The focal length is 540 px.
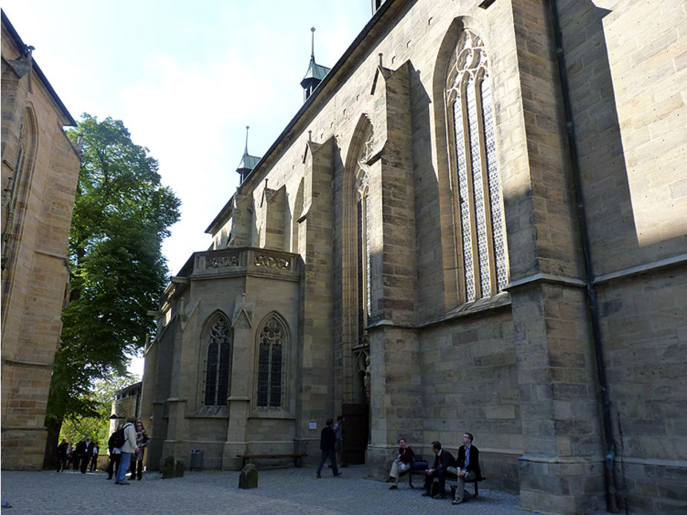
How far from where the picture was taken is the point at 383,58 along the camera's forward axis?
1770cm

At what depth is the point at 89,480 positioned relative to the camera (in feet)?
45.1

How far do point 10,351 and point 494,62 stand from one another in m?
16.6

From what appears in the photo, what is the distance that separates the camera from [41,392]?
17.8 m

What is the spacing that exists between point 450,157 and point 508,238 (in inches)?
178

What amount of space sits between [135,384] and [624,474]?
30741 millimetres

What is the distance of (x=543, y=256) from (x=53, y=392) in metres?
18.3

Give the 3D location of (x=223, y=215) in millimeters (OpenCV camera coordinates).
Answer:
(-8043, -2839, 36344)

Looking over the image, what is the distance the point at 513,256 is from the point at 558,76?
4033 millimetres

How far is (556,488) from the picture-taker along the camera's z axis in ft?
26.8

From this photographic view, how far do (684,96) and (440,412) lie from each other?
7.83m

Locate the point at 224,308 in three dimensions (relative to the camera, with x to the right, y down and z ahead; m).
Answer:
(-3.83, 1.63, 17.52)

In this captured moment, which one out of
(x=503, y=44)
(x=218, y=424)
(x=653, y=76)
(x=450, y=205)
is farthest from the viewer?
(x=218, y=424)

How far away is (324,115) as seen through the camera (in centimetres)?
2152

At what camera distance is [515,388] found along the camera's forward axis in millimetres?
10578

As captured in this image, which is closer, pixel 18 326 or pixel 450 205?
pixel 450 205

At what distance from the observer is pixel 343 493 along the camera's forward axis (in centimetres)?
1067

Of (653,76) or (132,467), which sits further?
(132,467)

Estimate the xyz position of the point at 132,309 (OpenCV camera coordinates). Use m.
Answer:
(-8.86, 2.19, 22.81)

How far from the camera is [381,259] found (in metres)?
13.6

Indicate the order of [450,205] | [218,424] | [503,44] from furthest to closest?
[218,424]
[450,205]
[503,44]

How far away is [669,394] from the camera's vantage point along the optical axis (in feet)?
27.0

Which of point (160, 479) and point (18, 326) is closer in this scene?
point (160, 479)
